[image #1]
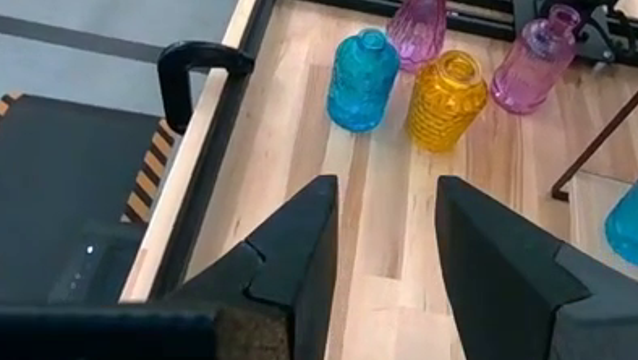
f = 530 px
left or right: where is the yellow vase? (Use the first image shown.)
right

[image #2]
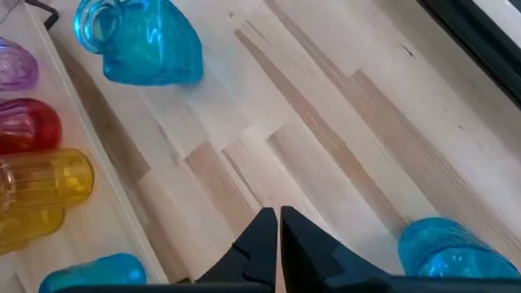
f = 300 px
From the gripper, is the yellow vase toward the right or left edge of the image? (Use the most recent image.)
left

